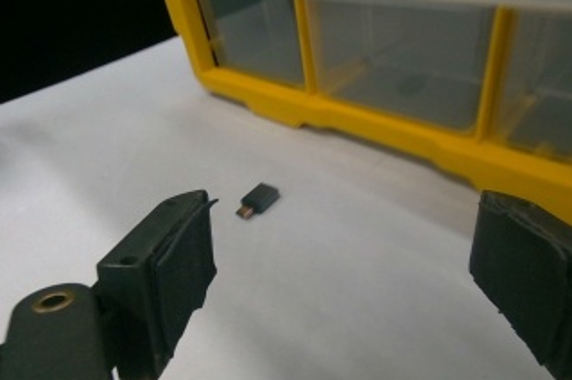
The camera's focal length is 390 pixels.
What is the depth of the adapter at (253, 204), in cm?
23.8
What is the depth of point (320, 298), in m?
0.175
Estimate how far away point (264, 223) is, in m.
0.218
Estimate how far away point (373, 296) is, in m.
0.172
